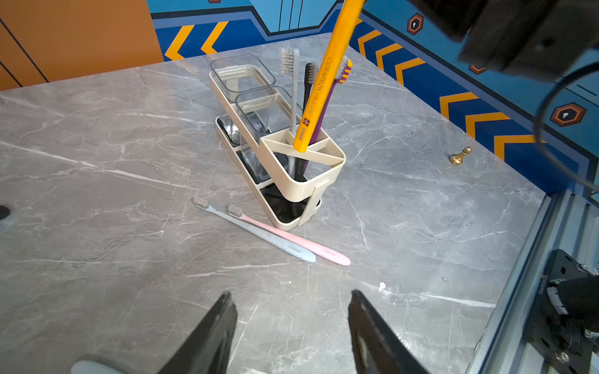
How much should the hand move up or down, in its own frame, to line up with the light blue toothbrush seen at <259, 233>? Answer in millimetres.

Down: 99 mm.

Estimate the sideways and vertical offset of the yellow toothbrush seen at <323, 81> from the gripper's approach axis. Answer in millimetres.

Right: 24 mm / up: 80 mm.

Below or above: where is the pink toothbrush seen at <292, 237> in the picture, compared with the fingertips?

Above.

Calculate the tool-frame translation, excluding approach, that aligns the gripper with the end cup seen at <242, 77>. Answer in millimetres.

Left: 78 mm / up: 78 mm.

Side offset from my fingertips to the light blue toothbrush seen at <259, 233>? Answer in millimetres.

Left: 46 mm.

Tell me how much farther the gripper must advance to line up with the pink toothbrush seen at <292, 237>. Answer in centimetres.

16.8 cm.

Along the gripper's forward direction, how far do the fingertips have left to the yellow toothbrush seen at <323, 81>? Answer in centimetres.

11.7 cm.

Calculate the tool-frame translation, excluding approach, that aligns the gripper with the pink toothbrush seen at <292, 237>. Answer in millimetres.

Left: 2 mm / down: 109 mm.

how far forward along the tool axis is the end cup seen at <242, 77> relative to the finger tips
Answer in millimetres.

299 mm.

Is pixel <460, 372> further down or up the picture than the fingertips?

Down.

